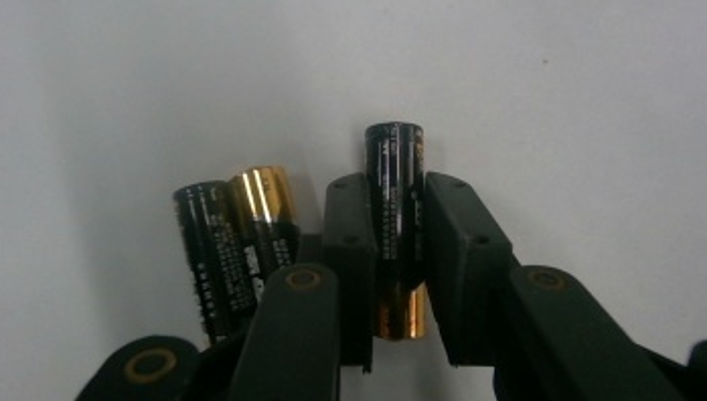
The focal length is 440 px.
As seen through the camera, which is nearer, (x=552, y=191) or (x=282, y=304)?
(x=282, y=304)

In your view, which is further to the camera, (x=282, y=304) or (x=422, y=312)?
(x=422, y=312)

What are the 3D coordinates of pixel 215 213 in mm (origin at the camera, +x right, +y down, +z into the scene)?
(-32, 3, 102)

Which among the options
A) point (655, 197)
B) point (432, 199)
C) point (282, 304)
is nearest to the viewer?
point (282, 304)

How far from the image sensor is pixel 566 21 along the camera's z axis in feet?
0.376

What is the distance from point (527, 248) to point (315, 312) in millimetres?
70

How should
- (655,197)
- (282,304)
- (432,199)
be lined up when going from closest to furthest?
(282,304)
(432,199)
(655,197)

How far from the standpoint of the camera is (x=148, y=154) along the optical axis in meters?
0.118

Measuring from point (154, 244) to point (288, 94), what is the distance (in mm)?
53

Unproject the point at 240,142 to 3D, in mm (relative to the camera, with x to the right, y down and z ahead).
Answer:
(-30, -15, 117)

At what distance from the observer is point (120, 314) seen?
0.115m

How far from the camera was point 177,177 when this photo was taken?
0.117 metres

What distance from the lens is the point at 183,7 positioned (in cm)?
12.1

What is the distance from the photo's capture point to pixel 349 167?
115mm

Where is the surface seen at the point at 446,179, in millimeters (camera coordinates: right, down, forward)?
(20, -5, 93)

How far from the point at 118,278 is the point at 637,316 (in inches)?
5.20

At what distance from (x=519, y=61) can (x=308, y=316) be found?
90 millimetres

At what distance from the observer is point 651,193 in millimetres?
110

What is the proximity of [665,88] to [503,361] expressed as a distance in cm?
8.9

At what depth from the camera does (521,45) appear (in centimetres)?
11.5

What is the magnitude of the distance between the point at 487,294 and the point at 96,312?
101 mm

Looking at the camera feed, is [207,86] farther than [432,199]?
Yes

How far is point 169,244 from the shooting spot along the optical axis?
0.116 metres
